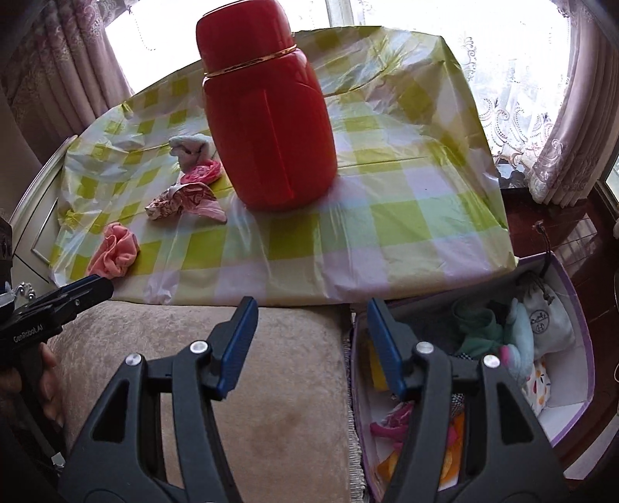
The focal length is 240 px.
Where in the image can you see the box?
(573, 306)

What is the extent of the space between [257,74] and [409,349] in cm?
21.3

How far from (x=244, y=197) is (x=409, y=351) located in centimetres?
24.0

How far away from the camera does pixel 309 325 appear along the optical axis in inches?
7.71

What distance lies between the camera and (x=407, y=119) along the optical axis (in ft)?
1.14

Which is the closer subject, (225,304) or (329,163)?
(225,304)

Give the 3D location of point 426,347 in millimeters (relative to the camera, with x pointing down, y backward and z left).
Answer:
(40, -76, -43)

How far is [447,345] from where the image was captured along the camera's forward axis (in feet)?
0.76

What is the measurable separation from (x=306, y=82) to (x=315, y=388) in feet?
0.83

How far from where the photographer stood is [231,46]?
0.14m

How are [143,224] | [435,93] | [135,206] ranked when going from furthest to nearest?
[135,206] > [143,224] > [435,93]

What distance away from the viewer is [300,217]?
26.8cm

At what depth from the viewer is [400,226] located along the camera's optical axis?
0.24m

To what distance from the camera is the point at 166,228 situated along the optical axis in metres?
0.30

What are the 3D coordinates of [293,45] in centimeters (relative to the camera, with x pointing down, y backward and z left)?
(-18.3, -16.7, 1.8)

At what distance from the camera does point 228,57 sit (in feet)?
0.49

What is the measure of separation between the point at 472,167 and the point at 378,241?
0.17m
